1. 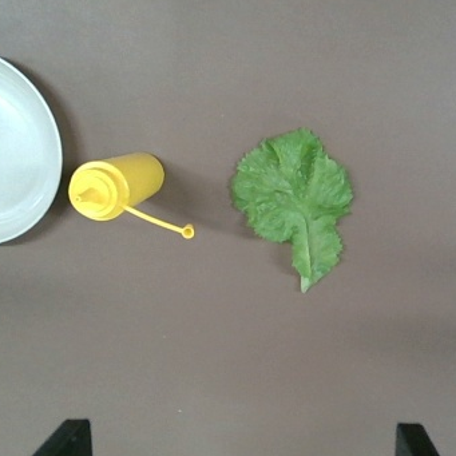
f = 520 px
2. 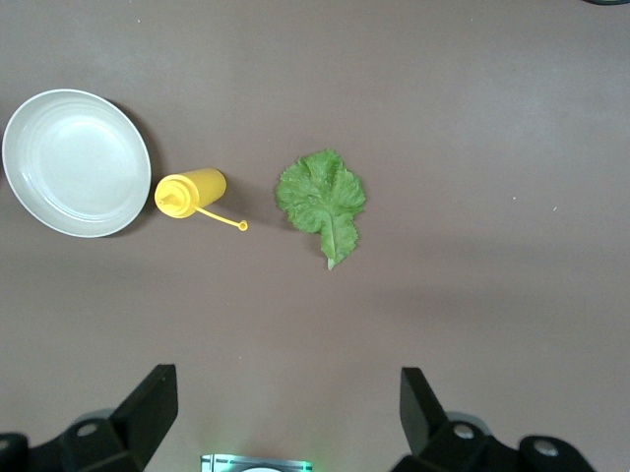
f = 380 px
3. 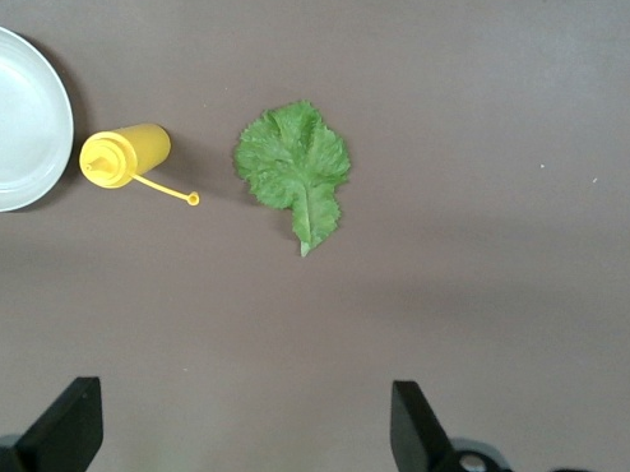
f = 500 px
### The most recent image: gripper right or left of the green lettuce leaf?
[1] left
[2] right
[1] left

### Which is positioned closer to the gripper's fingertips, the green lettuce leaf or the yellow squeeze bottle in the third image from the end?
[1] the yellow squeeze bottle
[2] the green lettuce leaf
[1] the yellow squeeze bottle

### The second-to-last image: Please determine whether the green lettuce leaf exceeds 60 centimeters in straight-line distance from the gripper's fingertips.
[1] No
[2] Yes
[1] No

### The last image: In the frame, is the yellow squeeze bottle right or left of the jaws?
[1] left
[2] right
[1] left

